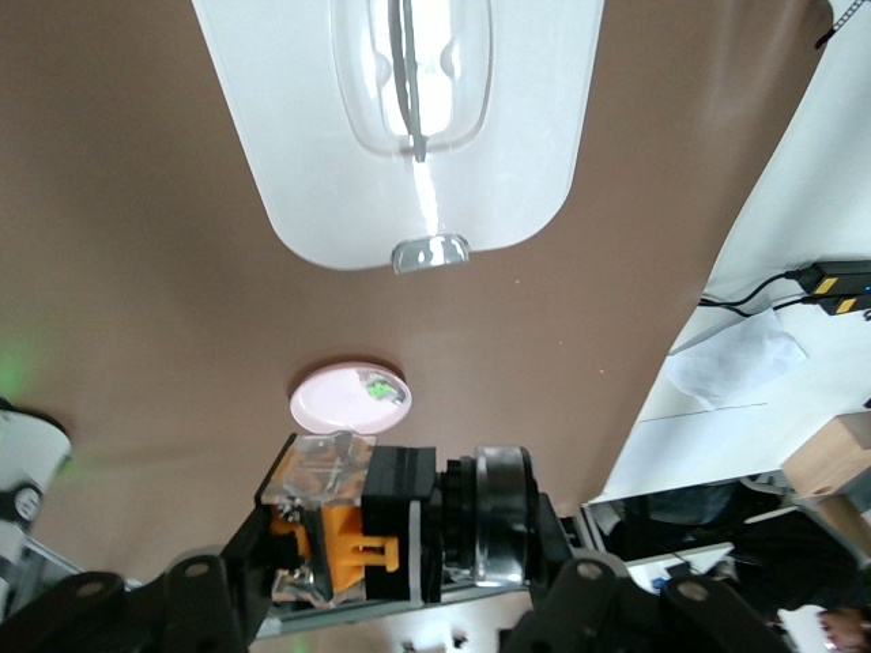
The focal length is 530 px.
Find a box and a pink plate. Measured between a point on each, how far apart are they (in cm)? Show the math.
Box: pixel (313, 150), depth ~ 35.4 cm
Pink plate: pixel (334, 402), depth ~ 80.9 cm
Gap across the image ~ 24.2 cm
Depth gap = 80.9 - 35.4 = 45.5 cm
Distance = sqrt(gap across the image**2 + depth gap**2) = sqrt(24.2**2 + 45.5**2) = 51.5 cm
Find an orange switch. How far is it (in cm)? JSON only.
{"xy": [340, 539], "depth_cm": 11.8}
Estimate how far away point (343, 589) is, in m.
0.122
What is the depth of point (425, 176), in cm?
38.3
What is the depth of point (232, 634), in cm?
8.6
